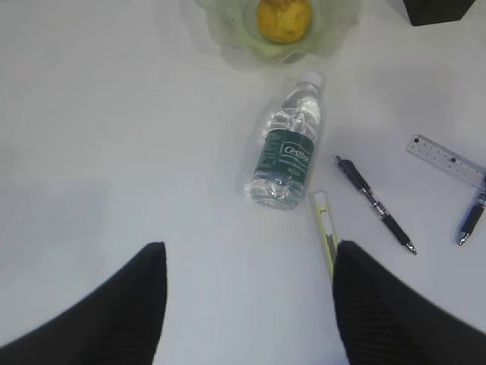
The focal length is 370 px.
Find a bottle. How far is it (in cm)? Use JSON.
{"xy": [282, 171], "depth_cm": 42.0}
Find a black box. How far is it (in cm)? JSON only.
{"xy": [424, 11], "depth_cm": 51.3}
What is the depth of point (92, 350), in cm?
6.6
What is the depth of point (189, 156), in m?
0.49
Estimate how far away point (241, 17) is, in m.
0.55
